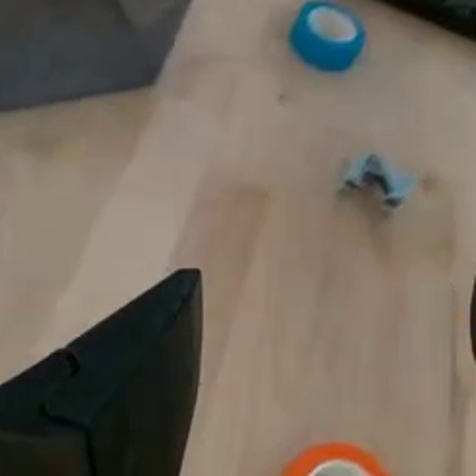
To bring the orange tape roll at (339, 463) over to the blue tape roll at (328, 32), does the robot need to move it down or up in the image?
up
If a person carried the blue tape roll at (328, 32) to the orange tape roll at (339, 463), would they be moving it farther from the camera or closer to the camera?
closer
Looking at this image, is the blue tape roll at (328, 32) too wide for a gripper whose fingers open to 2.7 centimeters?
Yes
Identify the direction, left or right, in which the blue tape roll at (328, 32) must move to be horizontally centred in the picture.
left
